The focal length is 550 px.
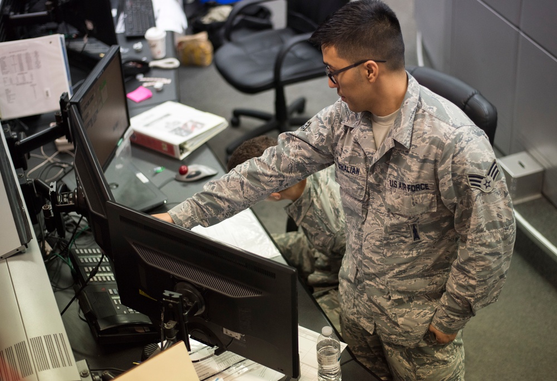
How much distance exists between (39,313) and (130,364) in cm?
39

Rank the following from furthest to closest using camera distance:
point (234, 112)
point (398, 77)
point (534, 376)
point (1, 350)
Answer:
point (234, 112) > point (534, 376) > point (398, 77) > point (1, 350)

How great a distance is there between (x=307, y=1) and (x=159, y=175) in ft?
5.84

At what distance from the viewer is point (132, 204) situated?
2.01 m

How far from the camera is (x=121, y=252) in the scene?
137cm

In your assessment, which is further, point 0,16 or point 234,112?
point 234,112

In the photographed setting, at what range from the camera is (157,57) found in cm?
302

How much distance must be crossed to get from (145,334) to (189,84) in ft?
10.1

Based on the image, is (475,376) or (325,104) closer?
(475,376)

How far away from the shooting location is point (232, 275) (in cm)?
122

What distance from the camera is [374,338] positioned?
1782 mm

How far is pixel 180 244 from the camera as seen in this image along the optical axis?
125cm

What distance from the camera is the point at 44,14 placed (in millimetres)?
2551

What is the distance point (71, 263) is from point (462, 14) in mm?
2794

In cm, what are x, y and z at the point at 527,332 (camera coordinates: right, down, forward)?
(110, 63, 243)

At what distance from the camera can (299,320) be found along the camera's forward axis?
1646 millimetres

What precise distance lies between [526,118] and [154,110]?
6.48 ft

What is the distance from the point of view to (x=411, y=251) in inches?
59.9

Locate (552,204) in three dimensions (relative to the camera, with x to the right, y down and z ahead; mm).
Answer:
(1510, 77, 3018)

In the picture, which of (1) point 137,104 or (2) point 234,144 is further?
(2) point 234,144

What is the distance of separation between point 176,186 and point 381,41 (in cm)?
113

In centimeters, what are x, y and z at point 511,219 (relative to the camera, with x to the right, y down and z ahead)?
(58, 7, 137)

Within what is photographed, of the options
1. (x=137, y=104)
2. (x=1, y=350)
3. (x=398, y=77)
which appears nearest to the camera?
(x=1, y=350)
